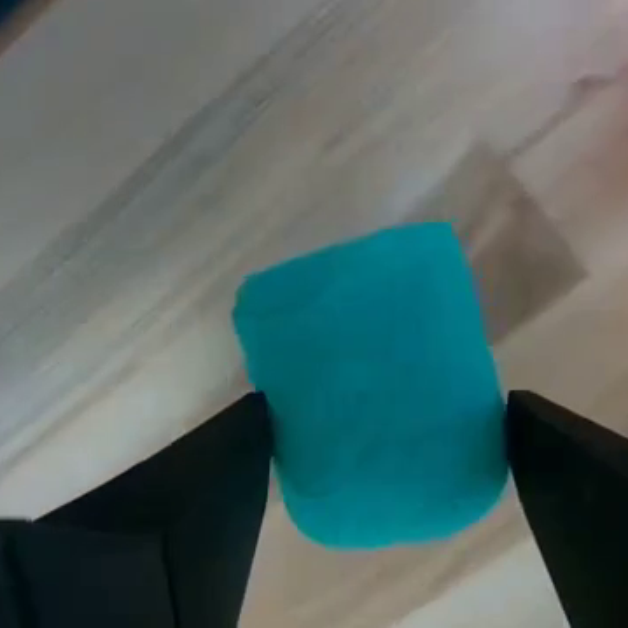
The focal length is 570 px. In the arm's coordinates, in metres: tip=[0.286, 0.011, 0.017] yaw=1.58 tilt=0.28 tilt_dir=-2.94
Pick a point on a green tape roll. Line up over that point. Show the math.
Green tape roll: pixel (375, 410)
Where the gripper would land: (395, 417)
Gap right in the image: about -0.004 m
Gap up in the image: about 0.004 m
Image right, in the arm's axes = (cos(yaw), sin(yaw)) = (cos(1.58), sin(1.58)) = (-0.009, 1.000)
Image up, in the arm's axes = (-sin(yaw), cos(yaw)) = (-1.000, -0.009)
Move = gap right * image right + gap up * image up = -0.004 * (-0.009, 1.000) + 0.004 * (-1.000, -0.009) = (-0.004, -0.004) m
New position = tip + move = (0.286, 0.011) + (-0.004, -0.004) = (0.282, 0.007) m
Distance to move = sqrt((-0.004)^2 + (-0.004)^2) = 0.006 m
Lined up to begin with (within 0.02 m)? 0.006 < 0.02, so yes
